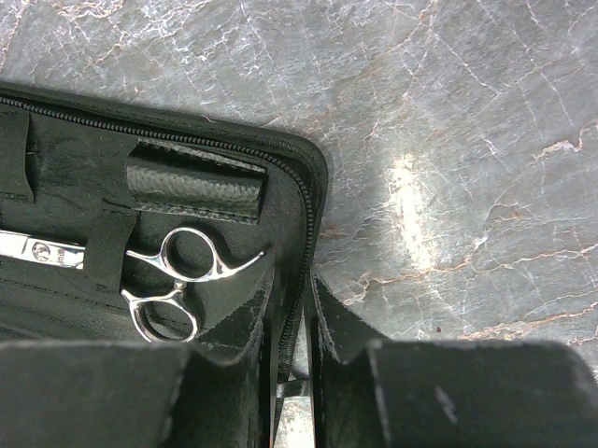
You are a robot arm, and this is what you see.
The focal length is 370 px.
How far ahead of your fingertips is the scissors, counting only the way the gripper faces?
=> 1.7 centimetres
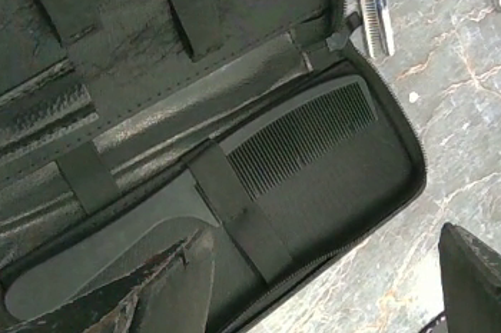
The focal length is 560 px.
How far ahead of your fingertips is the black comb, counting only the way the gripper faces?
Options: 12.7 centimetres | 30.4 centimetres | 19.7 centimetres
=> 12.7 centimetres
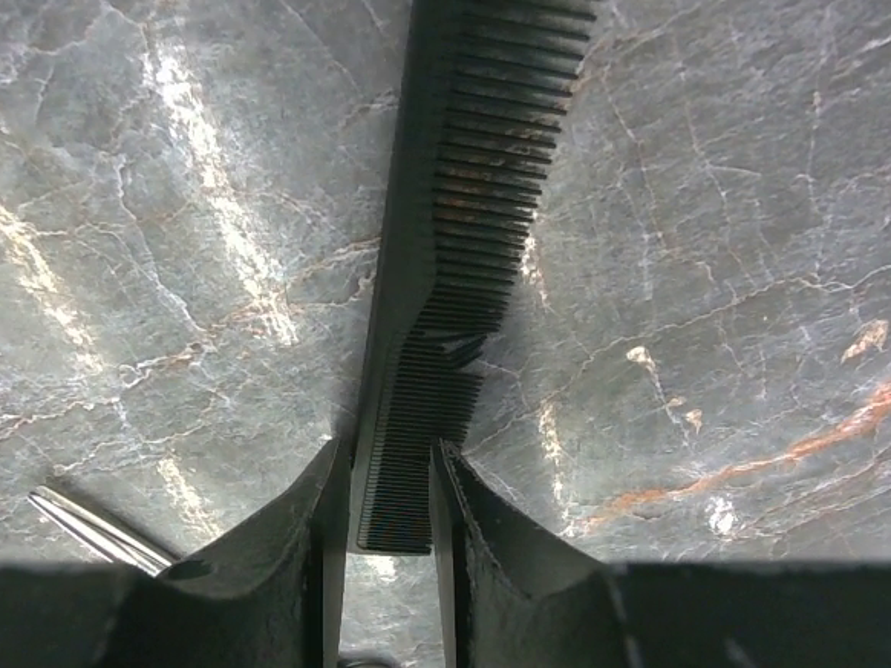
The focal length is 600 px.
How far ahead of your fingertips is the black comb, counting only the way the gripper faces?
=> 1.9 centimetres
